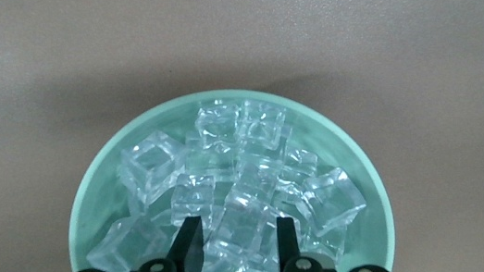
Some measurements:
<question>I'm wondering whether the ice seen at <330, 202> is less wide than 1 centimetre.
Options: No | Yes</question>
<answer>No</answer>
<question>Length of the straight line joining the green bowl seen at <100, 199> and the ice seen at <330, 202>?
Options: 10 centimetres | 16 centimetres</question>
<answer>10 centimetres</answer>
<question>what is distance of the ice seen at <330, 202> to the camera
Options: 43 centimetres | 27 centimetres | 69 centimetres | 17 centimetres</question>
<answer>17 centimetres</answer>
